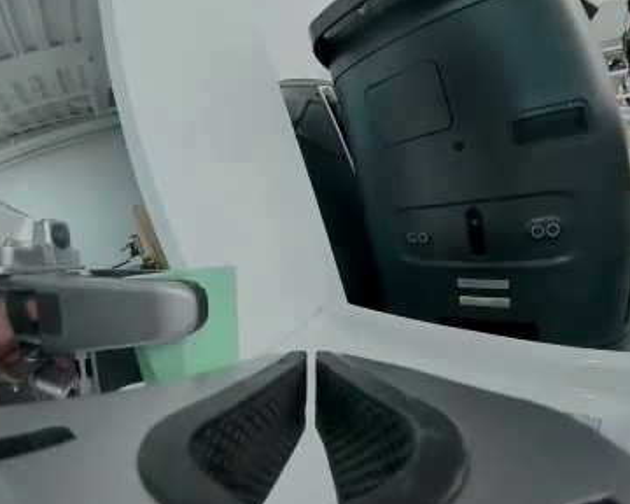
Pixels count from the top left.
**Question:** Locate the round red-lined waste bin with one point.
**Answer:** not in the image

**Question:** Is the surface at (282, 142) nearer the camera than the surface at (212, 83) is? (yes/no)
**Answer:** no

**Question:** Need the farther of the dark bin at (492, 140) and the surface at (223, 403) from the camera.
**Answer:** dark bin at (492, 140)

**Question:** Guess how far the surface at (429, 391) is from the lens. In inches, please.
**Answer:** 2.9

